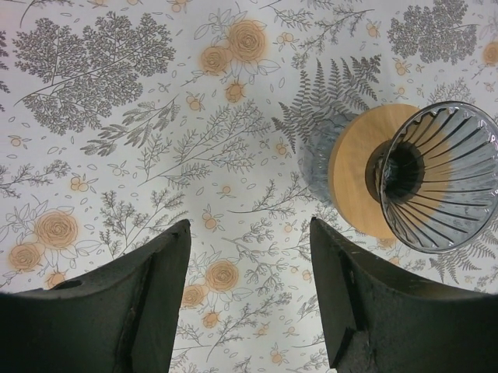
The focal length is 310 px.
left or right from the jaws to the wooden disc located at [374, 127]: right
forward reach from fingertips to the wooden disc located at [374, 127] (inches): 5
